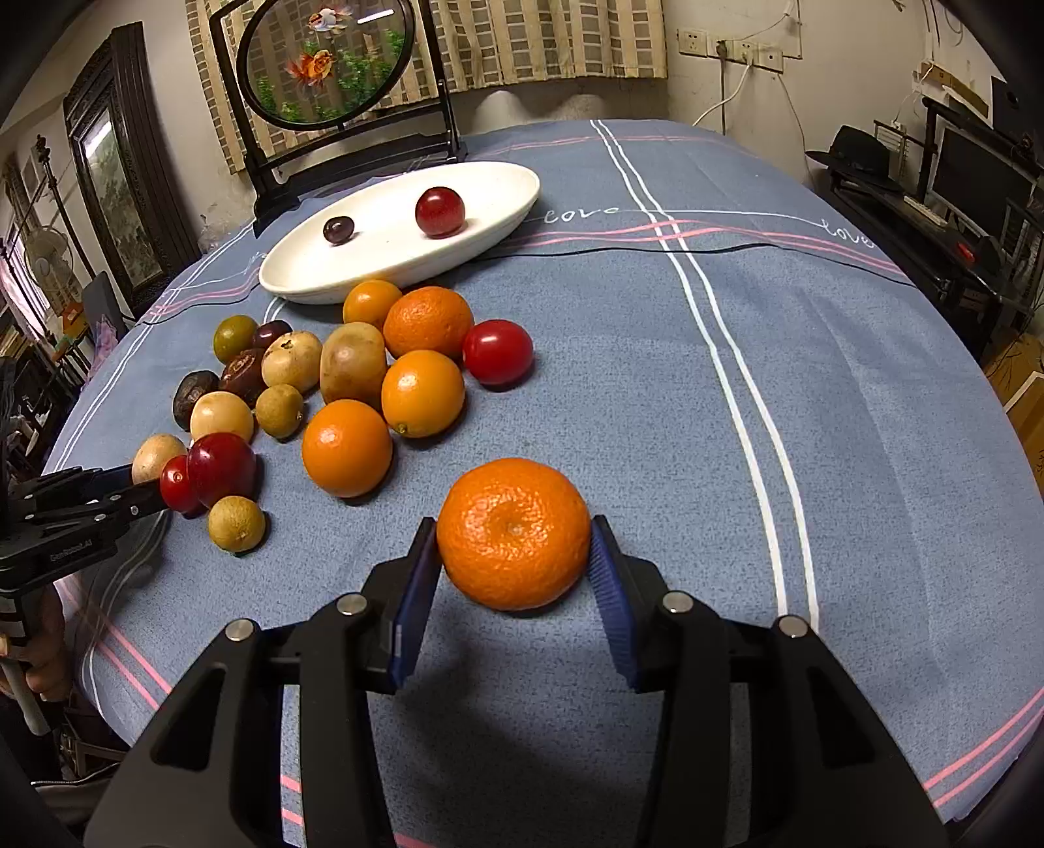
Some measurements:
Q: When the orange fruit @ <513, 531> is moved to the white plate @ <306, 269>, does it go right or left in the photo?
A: Left.
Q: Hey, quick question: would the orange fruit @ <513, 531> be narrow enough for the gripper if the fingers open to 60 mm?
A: Yep.
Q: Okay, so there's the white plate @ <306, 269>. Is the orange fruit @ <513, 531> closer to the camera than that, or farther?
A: Closer.
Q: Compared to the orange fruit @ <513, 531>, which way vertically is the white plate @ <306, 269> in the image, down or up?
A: Up.
